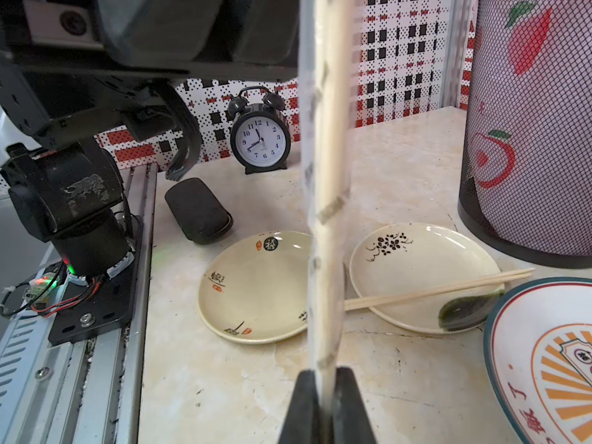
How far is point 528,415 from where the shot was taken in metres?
0.206

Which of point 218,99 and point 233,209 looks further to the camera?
point 218,99

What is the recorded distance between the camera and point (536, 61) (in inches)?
9.89

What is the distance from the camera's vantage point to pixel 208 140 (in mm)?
673

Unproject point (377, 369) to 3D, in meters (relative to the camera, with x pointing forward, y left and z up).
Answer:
(0.260, -0.070, -0.115)

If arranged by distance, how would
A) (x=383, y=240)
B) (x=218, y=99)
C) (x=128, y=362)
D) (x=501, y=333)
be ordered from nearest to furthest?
1. (x=501, y=333)
2. (x=128, y=362)
3. (x=383, y=240)
4. (x=218, y=99)

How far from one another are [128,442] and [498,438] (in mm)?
265

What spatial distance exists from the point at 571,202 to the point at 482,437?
0.722ft

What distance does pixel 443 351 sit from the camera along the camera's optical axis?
0.265 m

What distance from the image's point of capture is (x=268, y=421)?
24.1 centimetres

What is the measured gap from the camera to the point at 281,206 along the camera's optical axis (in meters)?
0.485

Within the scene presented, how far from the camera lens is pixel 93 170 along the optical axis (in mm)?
323

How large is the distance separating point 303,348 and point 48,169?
10.76 inches

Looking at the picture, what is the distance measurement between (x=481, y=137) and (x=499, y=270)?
0.443 feet

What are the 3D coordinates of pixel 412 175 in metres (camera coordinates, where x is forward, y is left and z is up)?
(0.518, -0.199, 0.074)

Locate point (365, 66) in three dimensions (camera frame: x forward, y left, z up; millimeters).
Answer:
(716, -163, 337)

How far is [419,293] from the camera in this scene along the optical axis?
11.80 inches

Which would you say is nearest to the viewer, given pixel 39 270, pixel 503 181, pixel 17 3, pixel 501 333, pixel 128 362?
pixel 17 3

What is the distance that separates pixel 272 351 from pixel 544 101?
31.9 centimetres

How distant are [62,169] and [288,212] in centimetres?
26.1

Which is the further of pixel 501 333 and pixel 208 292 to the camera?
pixel 208 292

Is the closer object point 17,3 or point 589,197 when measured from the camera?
point 17,3

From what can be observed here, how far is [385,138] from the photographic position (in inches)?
26.00
